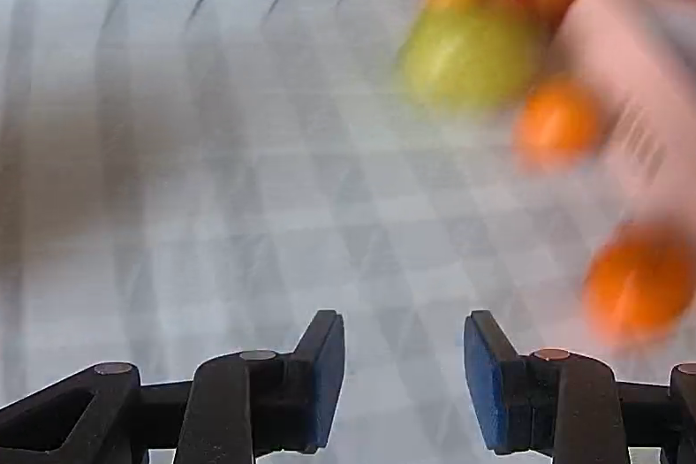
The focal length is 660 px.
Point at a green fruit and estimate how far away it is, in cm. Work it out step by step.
Position in the image: (479, 55)
Opposite edges: (398, 58), (541, 58)
Apparent size = 541 - 398 = 143 px
Actual size: about 7.2 cm
Distance = focal length * actual size / apparent size = 660 * 7.2 / 143 = 33.2 cm
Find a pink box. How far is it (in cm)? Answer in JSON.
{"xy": [626, 43], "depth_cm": 34.3}
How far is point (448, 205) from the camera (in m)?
0.300
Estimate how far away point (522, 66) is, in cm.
31.7
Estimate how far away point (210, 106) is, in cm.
29.8
